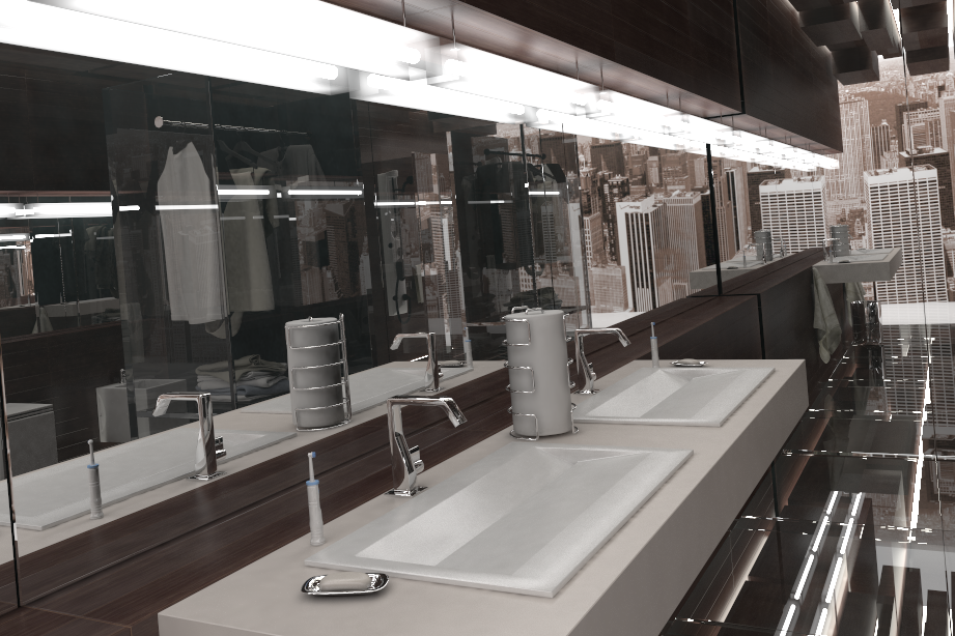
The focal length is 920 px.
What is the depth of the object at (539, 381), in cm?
191.6
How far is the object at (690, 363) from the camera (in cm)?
260.5
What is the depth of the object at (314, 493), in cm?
132.5
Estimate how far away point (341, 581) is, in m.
1.124
